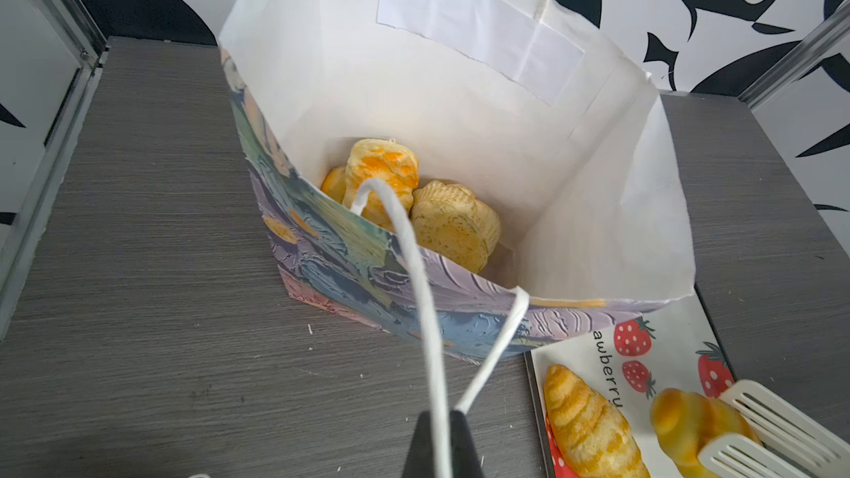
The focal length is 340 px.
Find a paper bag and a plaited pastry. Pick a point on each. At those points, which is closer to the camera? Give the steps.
Paper bag: at (536, 122), depth ≈ 24.8 cm
Plaited pastry: at (591, 429), depth ≈ 31.8 cm
Compare the depths: 24.8 < 31.8
Closer: paper bag
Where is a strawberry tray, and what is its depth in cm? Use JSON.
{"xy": [656, 352], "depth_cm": 41.6}
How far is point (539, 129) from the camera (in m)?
0.251
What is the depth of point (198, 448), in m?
0.286
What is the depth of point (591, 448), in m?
0.310
